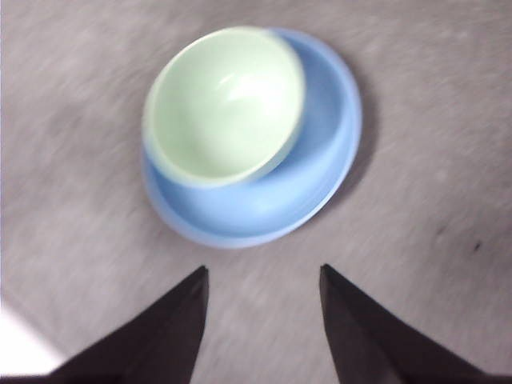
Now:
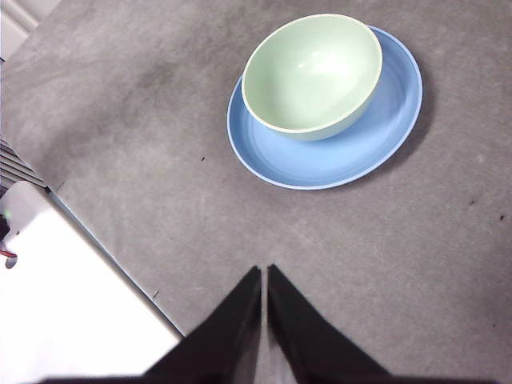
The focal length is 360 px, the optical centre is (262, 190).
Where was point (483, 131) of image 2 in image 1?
[438, 140]
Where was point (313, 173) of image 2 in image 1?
[255, 216]
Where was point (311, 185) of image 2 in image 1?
[254, 234]
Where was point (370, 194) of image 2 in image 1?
[323, 235]
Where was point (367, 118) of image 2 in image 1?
[306, 141]
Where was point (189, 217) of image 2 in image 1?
[125, 288]
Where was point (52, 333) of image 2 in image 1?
out of view
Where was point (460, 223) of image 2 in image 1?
[428, 258]
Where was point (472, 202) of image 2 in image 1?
[440, 231]
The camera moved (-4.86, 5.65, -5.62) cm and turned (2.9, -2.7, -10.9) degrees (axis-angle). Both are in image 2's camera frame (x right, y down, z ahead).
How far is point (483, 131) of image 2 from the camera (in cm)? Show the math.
In image 1: (438, 140)
Lens distortion: small
Without the rotation = (438, 140) rotated by (-2.9, 2.7, 10.9) degrees = (464, 194)
Parallax in y = 194 - 131 = 63 px
Pixels from centre = 194 - 190 = 4 px
Depth = (focal length * move down - pixels from centre * move ahead) / parallax = (360 * 5.65 - 4 * (-5.62)) / 63 = (2034 - (-22.48)) / 63 = 2056.48 / 63 = 32.6 cm
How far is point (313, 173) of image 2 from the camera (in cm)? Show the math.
In image 1: (255, 216)
Lens distortion: small
Without the rotation = (255, 216) rotated by (-2.9, 2.7, 10.9) degrees = (265, 234)
Parallax in y = 234 - 173 = 61 px
Pixels from centre = 234 - 190 = 44 px
Depth = (focal length * move down - pixels from centre * move ahead) / parallax = (360 * 5.65 - 44 * (-5.62)) / 61 = (2034 - (-247.28)) / 61 = 2281.28 / 61 = 37.4 cm
